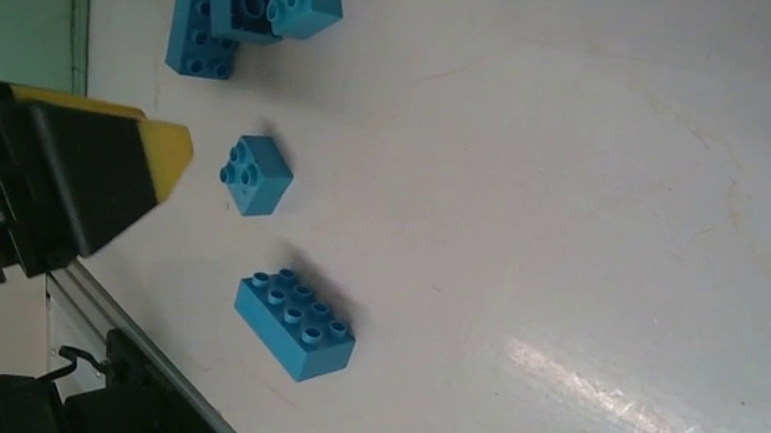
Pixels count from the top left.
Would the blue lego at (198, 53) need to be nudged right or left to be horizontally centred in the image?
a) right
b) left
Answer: a) right
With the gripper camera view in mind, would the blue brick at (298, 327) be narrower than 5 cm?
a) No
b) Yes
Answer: b) Yes
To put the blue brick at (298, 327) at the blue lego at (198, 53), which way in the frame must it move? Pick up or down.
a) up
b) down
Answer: a) up
